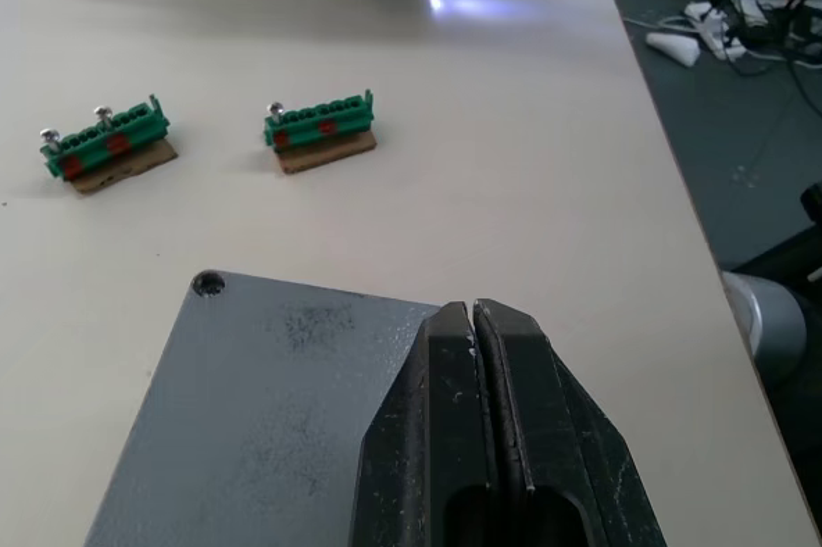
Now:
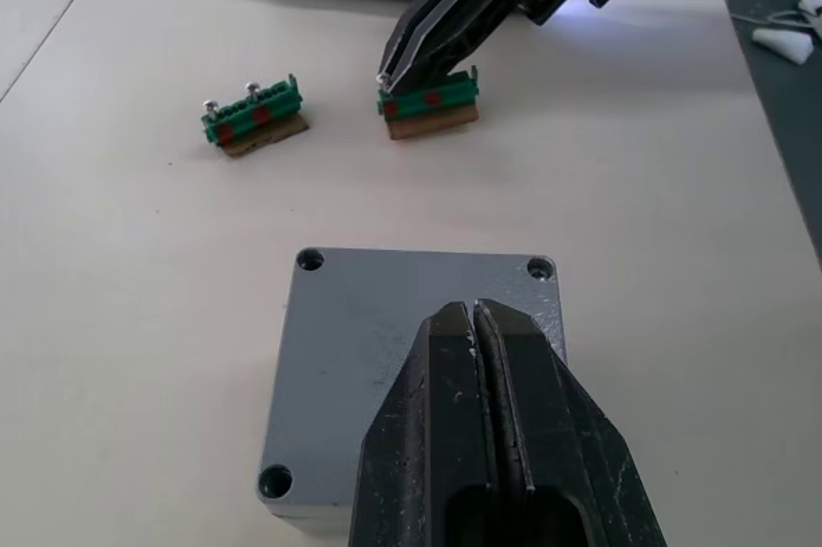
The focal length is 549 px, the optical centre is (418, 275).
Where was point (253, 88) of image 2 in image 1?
[104, 112]
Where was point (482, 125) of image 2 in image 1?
[380, 151]
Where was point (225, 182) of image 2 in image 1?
[75, 226]
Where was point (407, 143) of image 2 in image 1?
[300, 175]
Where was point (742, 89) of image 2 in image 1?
[645, 103]
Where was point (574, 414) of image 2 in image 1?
on the gripper
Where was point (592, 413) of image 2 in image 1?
on the gripper
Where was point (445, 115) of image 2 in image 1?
[336, 139]
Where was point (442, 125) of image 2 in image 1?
[333, 150]
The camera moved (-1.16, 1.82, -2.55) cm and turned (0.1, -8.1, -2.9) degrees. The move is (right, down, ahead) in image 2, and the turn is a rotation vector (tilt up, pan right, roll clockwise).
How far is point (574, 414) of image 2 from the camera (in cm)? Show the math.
In image 1: it moves with the camera, so can't triangulate
Depth ≈ 6.6 cm
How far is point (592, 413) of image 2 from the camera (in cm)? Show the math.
In image 1: it moves with the camera, so can't triangulate
Depth ≈ 6.7 cm
